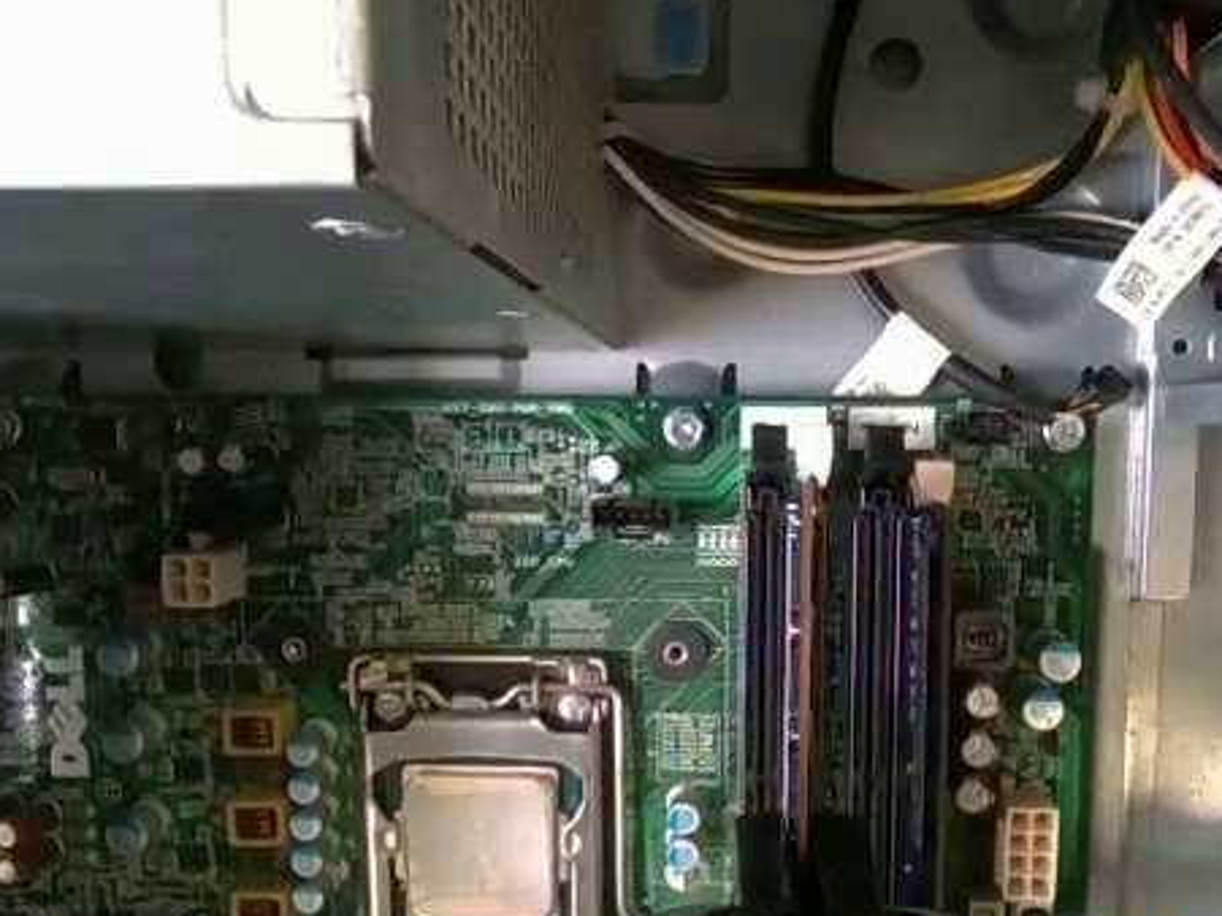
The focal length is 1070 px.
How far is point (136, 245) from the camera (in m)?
0.084
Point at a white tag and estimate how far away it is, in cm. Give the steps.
Location: (1196, 215)
Opposite edges: (1142, 229), (1196, 274)
Apparent size = sqrt((1196 - 1142)^2 + (274 - 229)^2) = 70 px
Physical size ≈ 1.2 cm
Depth = focal length * physical size / apparent size = 1070 * 1.2 / 70 = 18.3 cm
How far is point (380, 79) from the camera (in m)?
0.063
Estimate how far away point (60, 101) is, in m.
0.061
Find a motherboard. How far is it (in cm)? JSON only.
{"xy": [269, 703], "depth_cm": 20.6}
